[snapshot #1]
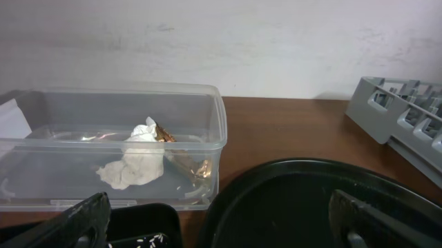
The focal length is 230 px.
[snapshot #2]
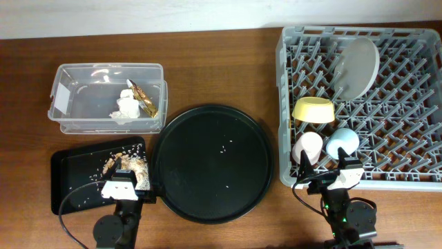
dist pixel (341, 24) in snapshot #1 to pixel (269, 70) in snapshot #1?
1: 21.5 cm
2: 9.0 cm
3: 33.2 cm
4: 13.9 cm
1
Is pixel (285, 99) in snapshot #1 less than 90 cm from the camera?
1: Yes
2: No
1
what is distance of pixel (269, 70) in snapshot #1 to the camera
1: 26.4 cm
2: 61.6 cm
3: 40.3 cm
2
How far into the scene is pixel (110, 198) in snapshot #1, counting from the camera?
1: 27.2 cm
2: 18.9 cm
1
